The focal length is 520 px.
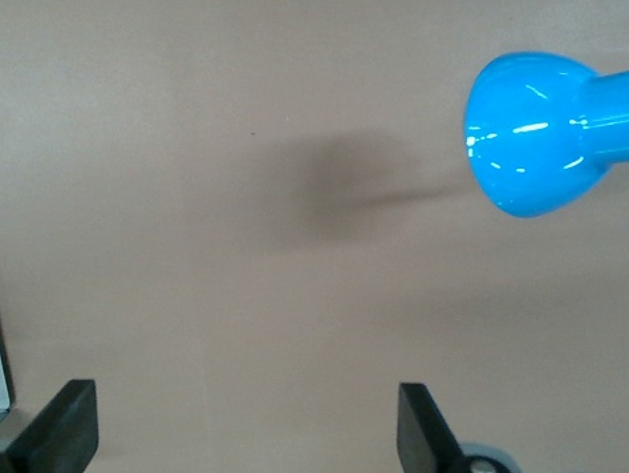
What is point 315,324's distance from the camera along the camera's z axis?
24.19 inches

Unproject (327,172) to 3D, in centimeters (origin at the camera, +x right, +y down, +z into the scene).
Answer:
(1.4, -7.4, 58.4)

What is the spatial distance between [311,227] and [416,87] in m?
0.197

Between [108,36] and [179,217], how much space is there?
0.215m

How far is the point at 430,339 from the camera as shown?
627 mm

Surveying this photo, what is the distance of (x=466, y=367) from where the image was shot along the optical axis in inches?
25.03

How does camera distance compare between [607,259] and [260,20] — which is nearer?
[260,20]

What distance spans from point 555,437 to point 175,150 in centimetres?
57.5

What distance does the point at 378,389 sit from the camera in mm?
634

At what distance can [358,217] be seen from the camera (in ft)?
1.953

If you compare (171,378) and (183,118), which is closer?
(183,118)

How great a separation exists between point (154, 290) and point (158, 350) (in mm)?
73

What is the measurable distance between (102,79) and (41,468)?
0.518 metres

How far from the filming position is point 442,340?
628mm

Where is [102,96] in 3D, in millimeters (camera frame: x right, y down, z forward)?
(-237, -157, 552)

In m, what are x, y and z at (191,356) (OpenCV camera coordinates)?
(-0.146, 0.142, 0.611)

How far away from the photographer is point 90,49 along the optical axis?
0.542m

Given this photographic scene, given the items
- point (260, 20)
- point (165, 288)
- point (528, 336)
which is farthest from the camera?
point (528, 336)

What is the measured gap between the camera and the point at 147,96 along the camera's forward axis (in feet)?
1.821

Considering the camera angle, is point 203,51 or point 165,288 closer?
point 203,51

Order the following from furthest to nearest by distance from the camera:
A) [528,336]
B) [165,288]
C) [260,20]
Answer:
[528,336] > [165,288] > [260,20]

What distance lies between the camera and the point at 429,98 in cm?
57.6

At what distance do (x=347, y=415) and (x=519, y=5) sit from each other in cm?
51.2
